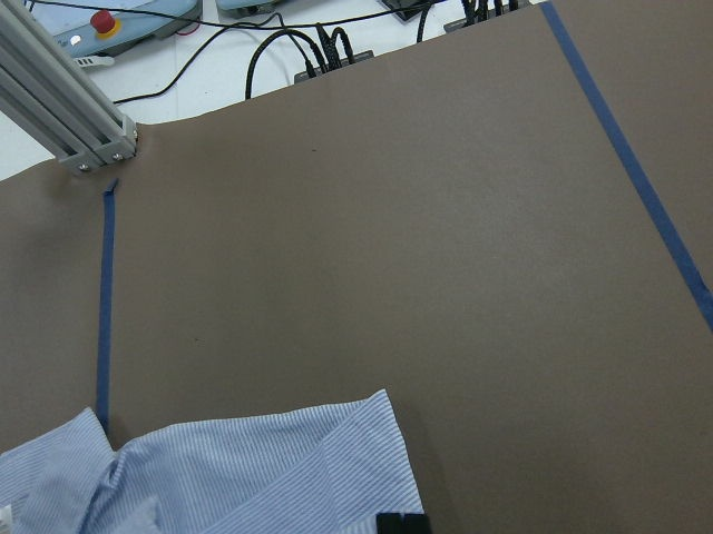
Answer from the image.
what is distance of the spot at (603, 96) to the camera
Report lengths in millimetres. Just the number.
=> 384
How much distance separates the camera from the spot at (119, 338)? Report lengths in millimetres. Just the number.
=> 386
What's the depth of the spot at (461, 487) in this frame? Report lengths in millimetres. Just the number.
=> 292
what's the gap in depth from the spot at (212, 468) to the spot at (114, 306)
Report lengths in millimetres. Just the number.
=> 74
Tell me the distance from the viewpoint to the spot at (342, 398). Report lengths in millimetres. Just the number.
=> 330
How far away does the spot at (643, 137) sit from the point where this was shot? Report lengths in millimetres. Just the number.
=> 362
